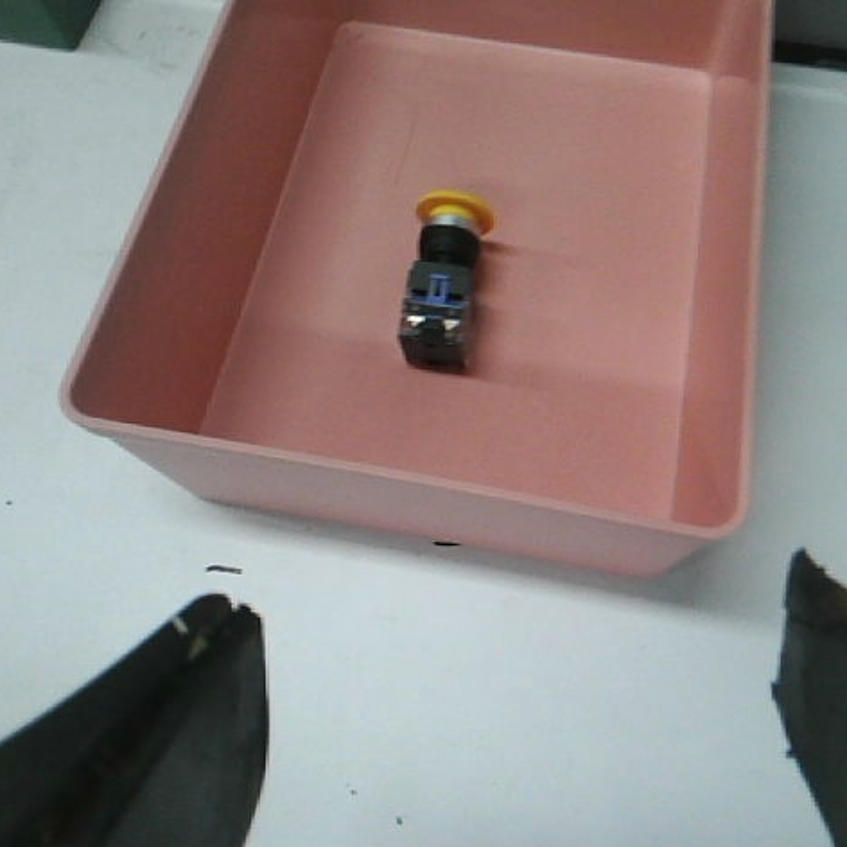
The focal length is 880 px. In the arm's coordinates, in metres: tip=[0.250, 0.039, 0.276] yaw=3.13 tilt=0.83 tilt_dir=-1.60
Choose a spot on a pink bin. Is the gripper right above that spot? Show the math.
Pink bin: pixel (239, 359)
Where the gripper would land: (513, 793)
Gap right in the picture ≈ -0.126 m
Gap up in the picture ≈ 0.190 m
Picture right, in the arm's axes = (cos(yaw), sin(yaw)) = (cos(3.13), sin(3.13)) = (-1.000, 0.012)
Picture up, in the arm's axes = (-sin(yaw), cos(yaw)) = (-0.012, -1.000)
Move = gap right * picture right + gap up * picture up = -0.126 * (-1.000, 0.012) + 0.190 * (-0.012, -1.000) = (0.124, -0.192) m
Goal = tip + move = (0.250, 0.039) + (0.124, -0.192) = (0.374, -0.153) m
Distance to move = sqrt(0.124^2 + (-0.192)^2) = 0.229 m
Lined up (within 0.02 m)? 0.229 >= 0.02, so no
